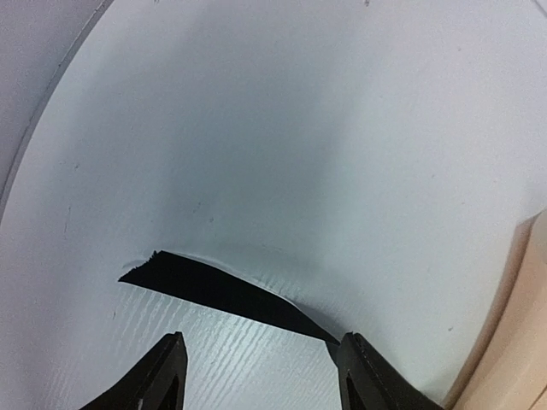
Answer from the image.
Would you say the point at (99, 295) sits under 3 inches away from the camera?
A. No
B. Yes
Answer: A
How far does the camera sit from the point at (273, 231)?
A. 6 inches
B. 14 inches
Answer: A
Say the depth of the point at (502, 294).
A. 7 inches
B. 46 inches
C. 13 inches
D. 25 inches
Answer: A
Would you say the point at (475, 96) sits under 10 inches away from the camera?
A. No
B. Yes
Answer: B
